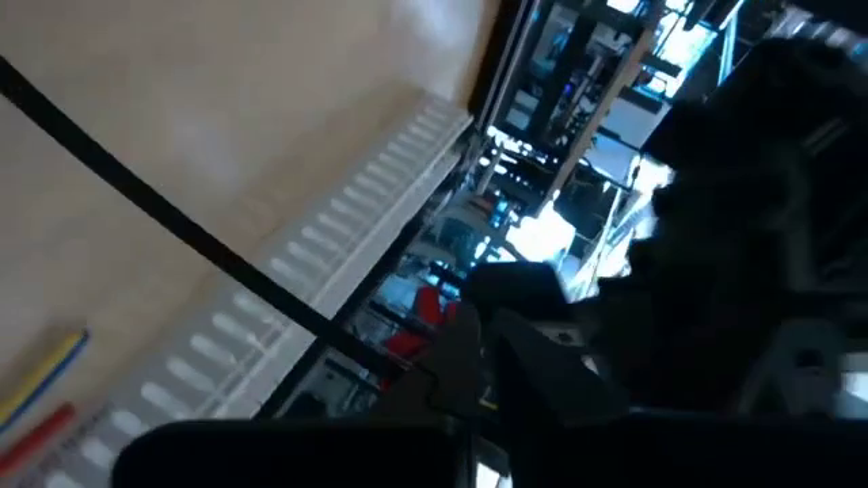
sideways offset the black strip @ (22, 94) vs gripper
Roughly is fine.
For the black strip @ (22, 94): 11 centimetres left.

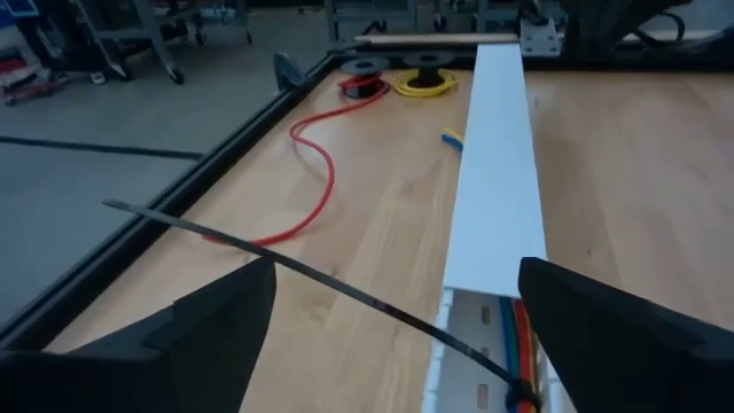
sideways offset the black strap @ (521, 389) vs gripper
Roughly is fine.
For the black strap @ (521, 389): 6 centimetres right.

